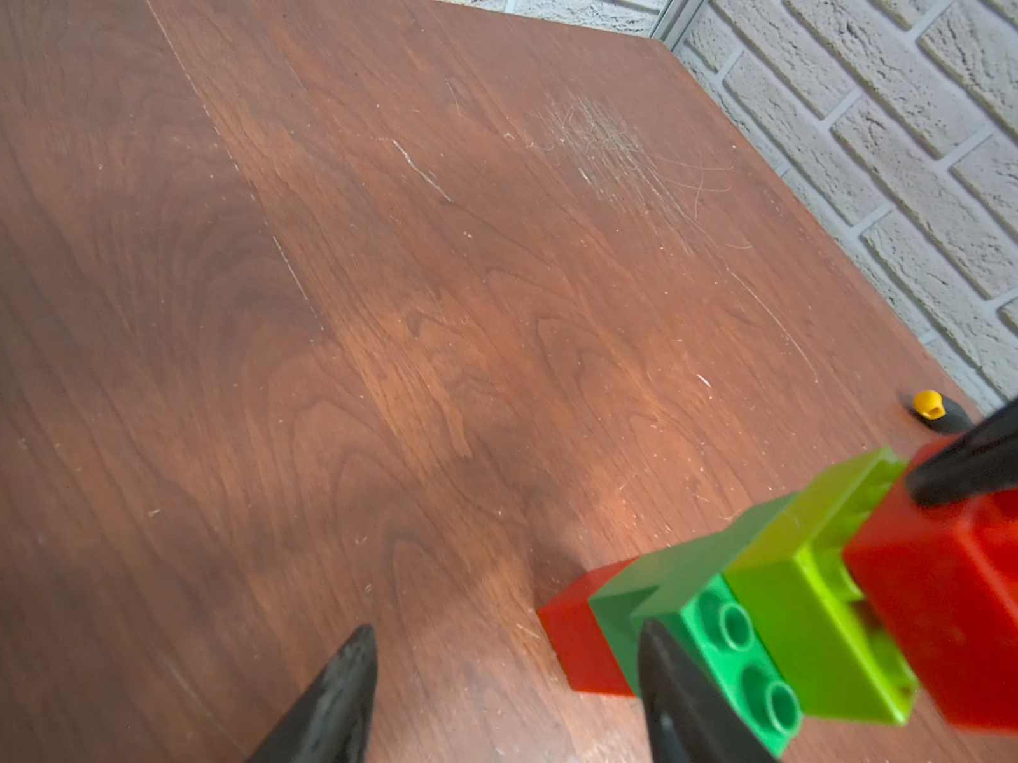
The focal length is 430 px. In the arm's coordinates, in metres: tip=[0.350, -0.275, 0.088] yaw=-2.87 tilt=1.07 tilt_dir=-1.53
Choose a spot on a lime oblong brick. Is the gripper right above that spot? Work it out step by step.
Lime oblong brick: at (837, 658)
Spot straight below the gripper: (433, 652)
Error right in the image ≈ 0.055 m
Error up in the image ≈ -0.005 m
Image right, in the arm's axes = (cos(yaw), sin(yaw)) = (cos(-2.87), sin(-2.87)) = (-0.963, -0.268)
Image up, in the arm's axes = (-sin(yaw), cos(yaw)) = (0.268, -0.963)
Move = error right * image right + error up * image up = 0.055 * (-0.963, -0.268) + (-0.005) * (0.268, -0.963) = (-0.054, -0.010) m
Target = tip + move = (0.350, -0.275) + (-0.054, -0.010) = (0.296, -0.285) m
Distance to move = sqrt((-0.054)^2 + (-0.010)^2) = 0.055 m
Lined up (within 0.02 m)? 0.055 >= 0.02, so no
